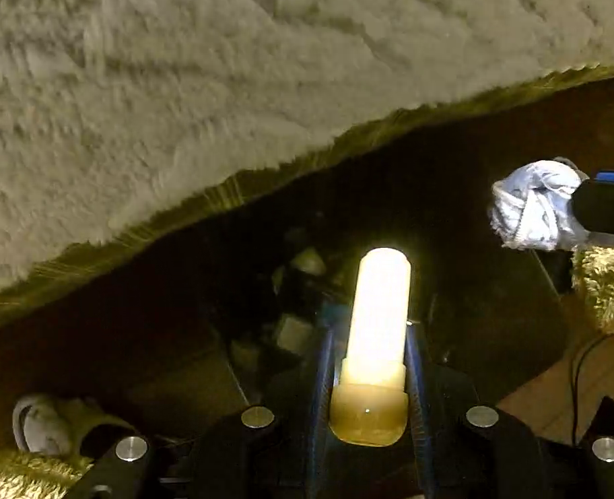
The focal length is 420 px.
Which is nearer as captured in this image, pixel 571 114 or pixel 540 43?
pixel 540 43

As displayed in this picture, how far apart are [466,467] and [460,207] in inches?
16.47

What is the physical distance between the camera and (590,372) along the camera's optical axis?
1.484 feet

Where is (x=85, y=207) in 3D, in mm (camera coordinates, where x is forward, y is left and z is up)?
(87, 52, 9)

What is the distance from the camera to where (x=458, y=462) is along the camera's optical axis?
2.69 inches

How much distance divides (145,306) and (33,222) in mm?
337

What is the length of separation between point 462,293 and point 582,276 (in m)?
0.129

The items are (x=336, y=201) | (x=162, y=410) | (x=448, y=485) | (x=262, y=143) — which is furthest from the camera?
(x=336, y=201)

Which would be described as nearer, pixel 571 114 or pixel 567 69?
pixel 567 69

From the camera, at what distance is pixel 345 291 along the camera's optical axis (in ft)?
1.367

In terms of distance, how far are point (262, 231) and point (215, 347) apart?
127 mm

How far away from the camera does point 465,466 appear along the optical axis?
0.067 meters

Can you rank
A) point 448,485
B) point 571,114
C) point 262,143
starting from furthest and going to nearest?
point 571,114
point 262,143
point 448,485

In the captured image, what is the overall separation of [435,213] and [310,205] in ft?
0.457

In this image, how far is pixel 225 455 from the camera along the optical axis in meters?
0.070

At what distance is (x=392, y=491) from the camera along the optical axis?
1.221 feet

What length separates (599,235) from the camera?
4.85 inches

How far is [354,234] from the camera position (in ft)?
1.416

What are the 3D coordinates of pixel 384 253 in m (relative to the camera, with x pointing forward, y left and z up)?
(0.127, -0.024, -0.001)

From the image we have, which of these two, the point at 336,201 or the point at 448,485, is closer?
the point at 448,485

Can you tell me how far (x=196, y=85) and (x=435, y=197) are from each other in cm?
41.5

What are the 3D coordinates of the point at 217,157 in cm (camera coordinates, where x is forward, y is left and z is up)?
(9.8, 2.2, 2.2)

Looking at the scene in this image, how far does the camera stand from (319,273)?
0.420 meters
